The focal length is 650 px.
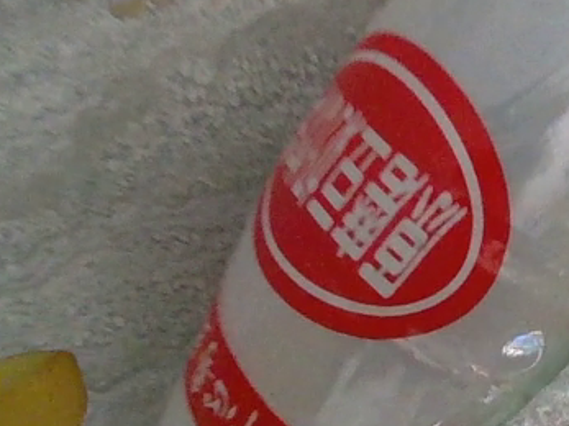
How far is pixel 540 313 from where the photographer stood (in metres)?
0.079

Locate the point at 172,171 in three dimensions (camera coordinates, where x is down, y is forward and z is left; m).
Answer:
(-0.008, 0.129, 0.021)

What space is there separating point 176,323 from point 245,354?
0.045 metres

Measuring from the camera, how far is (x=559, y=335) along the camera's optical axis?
8.1 cm

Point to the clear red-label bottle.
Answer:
(532, 126)

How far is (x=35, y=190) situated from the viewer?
131mm

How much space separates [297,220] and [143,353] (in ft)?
0.209

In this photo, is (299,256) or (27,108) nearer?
(299,256)

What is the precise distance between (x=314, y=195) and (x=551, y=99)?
33 mm

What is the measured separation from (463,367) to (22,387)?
0.055 m

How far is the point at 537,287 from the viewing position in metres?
0.077

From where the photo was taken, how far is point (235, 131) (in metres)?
0.126

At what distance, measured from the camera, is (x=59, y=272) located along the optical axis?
0.135 meters

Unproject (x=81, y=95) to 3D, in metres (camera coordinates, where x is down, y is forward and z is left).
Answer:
(-0.022, 0.126, 0.038)

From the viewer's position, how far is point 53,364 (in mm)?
94

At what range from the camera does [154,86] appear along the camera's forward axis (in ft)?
0.410

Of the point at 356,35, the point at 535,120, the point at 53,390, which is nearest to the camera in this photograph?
the point at 535,120

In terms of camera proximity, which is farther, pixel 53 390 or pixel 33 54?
pixel 33 54
